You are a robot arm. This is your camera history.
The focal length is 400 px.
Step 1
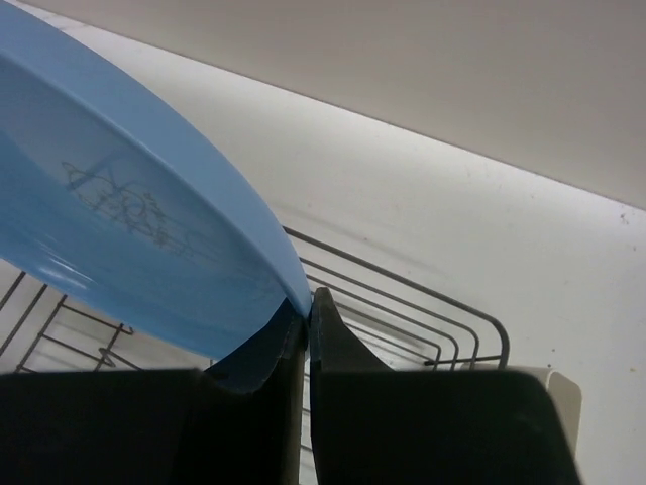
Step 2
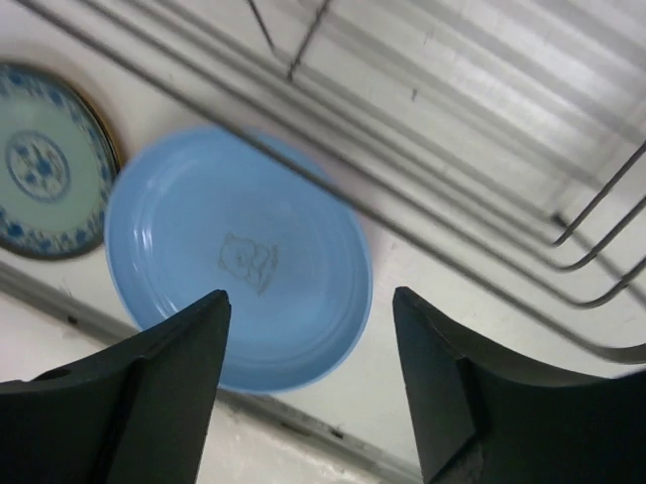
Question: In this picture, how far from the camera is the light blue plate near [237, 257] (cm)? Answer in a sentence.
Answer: As far as I can tell, the light blue plate near [237, 257] is 29.7 centimetres from the camera.

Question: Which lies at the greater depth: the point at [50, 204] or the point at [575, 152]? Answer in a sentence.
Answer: Looking at the point at [50, 204] and the point at [575, 152], the one further back is the point at [50, 204].

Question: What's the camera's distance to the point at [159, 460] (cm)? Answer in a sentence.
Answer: The z-distance from the camera to the point at [159, 460] is 8.6 centimetres.

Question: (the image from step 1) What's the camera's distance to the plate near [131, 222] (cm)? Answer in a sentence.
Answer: Seen from the camera, the plate near [131, 222] lies at a depth of 16.3 centimetres.

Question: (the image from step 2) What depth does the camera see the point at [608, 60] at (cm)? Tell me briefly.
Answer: The depth at the point at [608, 60] is 21.8 centimetres.

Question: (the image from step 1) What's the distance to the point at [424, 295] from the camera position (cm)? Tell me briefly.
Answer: The point at [424, 295] is at a depth of 44.7 centimetres.

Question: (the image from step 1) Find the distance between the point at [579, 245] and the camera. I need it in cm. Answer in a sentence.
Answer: The photo places the point at [579, 245] at a depth of 49.8 centimetres.

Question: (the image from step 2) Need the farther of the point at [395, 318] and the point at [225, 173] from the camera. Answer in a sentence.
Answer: Of the point at [395, 318] and the point at [225, 173], the camera is farther from the point at [225, 173].

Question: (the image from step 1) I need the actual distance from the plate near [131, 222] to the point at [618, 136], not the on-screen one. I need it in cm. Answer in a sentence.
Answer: The 3D distance between the plate near [131, 222] and the point at [618, 136] comes to 49.8 centimetres.

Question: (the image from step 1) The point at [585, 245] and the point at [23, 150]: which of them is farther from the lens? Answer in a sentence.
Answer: Comparing the point at [23, 150] and the point at [585, 245], the more distant object is the point at [585, 245].

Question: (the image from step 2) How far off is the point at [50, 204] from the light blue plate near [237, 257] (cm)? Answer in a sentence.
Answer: The distance of the light blue plate near [237, 257] from the point at [50, 204] is about 15.7 centimetres.

